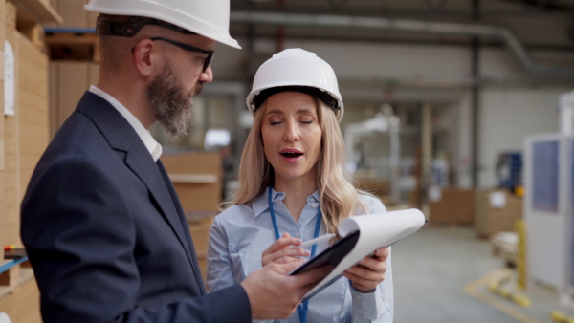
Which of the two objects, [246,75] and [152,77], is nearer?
[152,77]

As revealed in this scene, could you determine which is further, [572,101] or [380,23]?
[380,23]

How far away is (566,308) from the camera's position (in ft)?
18.4

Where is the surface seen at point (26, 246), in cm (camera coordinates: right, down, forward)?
(-54, 17, 100)

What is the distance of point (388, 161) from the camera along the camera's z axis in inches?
744

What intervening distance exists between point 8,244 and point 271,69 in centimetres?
143

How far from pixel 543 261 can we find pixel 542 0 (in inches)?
373

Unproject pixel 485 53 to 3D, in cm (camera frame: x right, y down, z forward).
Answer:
(542, -294, 1334)

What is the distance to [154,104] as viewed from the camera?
1.21 m

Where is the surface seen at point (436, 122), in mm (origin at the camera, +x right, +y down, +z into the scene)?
(5286, -1368, 17234)

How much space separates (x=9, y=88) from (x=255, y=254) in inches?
49.0

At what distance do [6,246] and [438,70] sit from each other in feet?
41.1

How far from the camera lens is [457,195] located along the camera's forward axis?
12.0 metres

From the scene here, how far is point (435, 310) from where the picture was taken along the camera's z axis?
18.4ft

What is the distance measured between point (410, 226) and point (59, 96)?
84.1 inches

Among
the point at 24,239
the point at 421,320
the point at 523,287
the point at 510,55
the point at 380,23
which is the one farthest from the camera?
the point at 510,55

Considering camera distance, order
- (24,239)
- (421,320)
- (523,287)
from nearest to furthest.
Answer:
(24,239)
(421,320)
(523,287)

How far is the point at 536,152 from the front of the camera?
6.29m

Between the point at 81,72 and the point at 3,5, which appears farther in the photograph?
the point at 81,72

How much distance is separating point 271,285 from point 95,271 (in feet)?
1.27

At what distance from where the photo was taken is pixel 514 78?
1315cm

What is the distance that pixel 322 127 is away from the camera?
1830mm

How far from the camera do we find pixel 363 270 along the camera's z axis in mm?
1396
